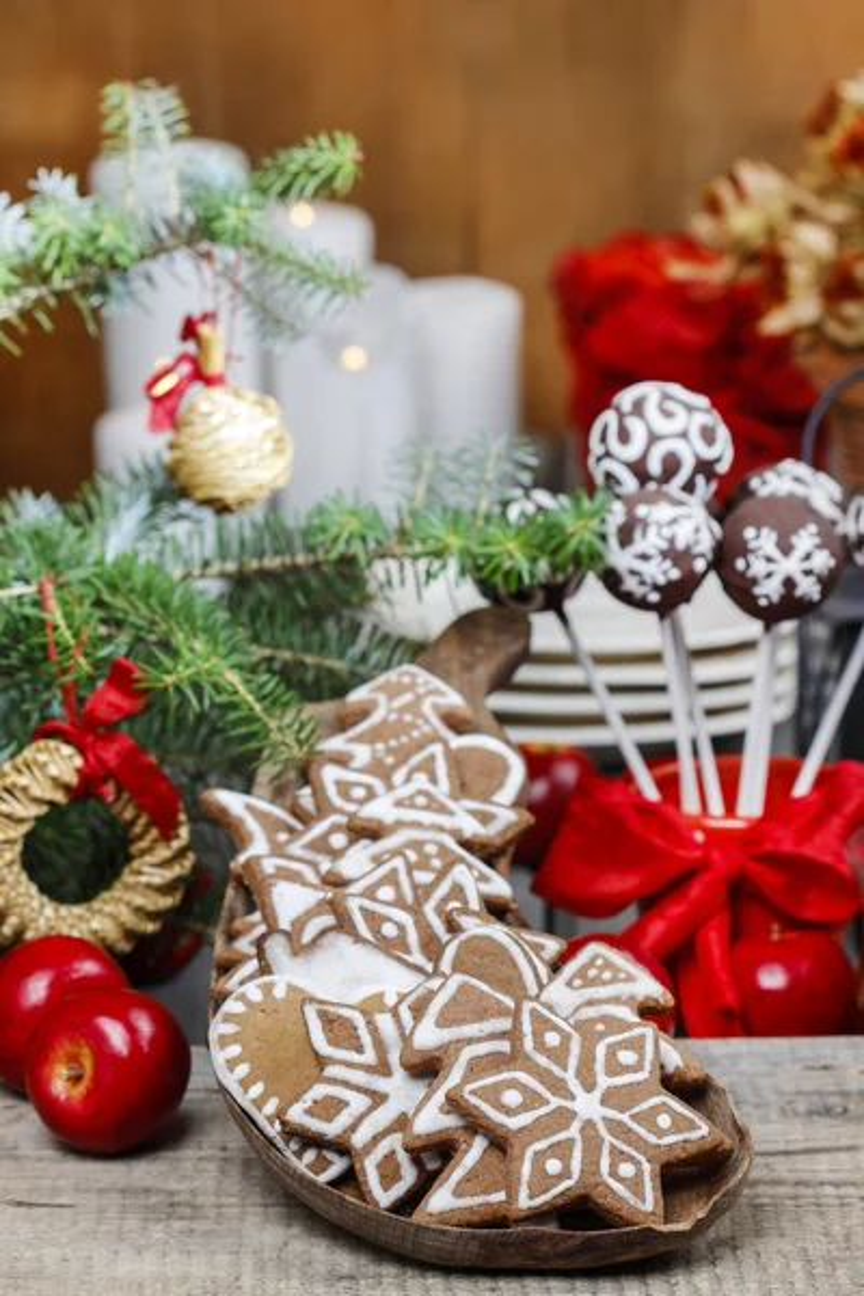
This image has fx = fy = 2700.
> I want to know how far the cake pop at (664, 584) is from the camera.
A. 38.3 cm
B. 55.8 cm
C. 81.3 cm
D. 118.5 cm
C.
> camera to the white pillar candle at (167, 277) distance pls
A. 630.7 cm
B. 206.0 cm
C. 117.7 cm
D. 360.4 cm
C.
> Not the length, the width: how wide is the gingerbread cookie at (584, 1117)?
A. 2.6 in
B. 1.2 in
A.
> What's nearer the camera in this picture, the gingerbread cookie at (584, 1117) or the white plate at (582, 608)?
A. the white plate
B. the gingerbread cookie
B.
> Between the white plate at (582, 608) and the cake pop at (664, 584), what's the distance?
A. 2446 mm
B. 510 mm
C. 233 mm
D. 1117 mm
C.
